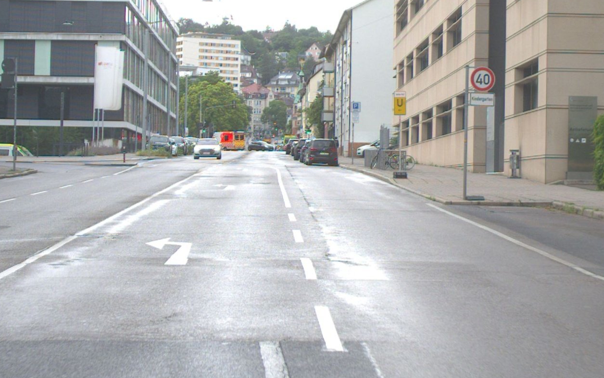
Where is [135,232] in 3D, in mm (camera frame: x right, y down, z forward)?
(-2550, 659, 25237)

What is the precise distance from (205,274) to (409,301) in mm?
3354

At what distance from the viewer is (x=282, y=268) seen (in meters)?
18.7

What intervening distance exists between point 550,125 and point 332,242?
33.8m

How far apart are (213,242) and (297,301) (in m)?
8.03

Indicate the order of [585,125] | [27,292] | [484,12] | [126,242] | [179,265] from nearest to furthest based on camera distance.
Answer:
[27,292]
[179,265]
[126,242]
[585,125]
[484,12]

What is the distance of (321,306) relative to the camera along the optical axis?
1450 cm

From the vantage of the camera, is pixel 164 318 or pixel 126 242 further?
pixel 126 242

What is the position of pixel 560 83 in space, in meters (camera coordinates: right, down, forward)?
(8.47, -3.43, 53.99)

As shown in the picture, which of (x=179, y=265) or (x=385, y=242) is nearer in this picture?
(x=179, y=265)

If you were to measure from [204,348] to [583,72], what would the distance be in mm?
43533

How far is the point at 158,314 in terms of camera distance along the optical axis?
13.7m

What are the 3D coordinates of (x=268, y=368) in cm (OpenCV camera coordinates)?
(-22, 116, 1083)

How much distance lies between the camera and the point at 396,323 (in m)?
13.5

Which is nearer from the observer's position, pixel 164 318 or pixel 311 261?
pixel 164 318

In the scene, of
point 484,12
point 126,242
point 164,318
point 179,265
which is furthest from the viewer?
point 484,12

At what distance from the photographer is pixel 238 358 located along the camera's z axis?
1116cm

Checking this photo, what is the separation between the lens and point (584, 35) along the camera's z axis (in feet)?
177

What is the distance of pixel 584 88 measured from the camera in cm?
5398

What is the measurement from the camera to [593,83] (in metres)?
54.0

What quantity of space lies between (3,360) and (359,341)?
2.72 m

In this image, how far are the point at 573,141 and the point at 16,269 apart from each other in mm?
38087

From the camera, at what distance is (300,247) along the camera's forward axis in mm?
22072
